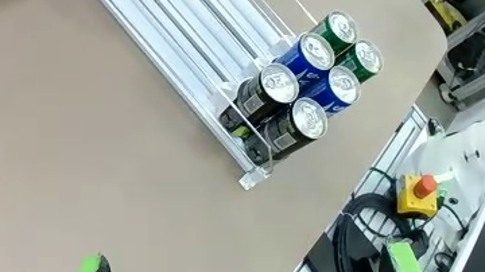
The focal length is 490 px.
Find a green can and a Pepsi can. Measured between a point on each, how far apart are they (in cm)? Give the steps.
Green can: pixel (337, 28), depth ~ 62.7 cm
Pepsi can: pixel (310, 57), depth ~ 60.6 cm
Offset in the image plane ~ 6.0 cm
Depth offset = 62.7 - 60.6 = 2.1 cm
Straight-line distance = sqrt(offset in the image plane**2 + depth offset**2) = sqrt(6.0**2 + 2.1**2) = 6.4 cm
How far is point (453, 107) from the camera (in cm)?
247.4
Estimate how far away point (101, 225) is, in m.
0.537
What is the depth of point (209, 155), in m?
0.635
